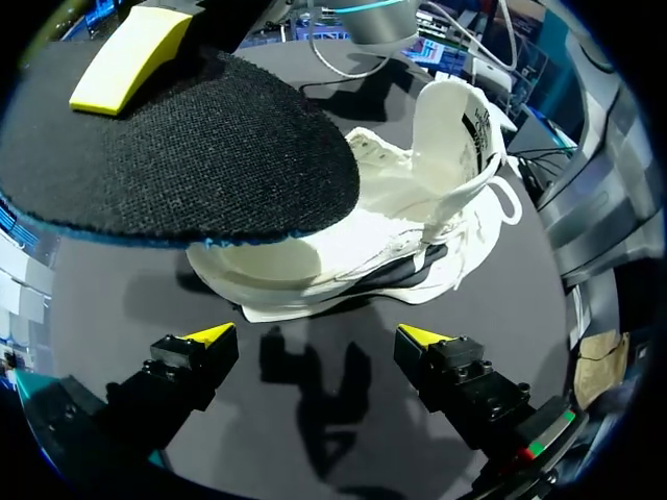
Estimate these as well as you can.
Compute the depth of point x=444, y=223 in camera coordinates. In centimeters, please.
11.2
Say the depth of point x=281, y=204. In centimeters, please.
6.0
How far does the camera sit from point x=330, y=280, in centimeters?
11.5
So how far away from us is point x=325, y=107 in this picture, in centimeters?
31.5
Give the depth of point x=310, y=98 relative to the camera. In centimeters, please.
32.9
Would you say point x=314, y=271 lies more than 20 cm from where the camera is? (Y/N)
N
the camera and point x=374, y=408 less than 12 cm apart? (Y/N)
N
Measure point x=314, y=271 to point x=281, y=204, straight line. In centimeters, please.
6.3
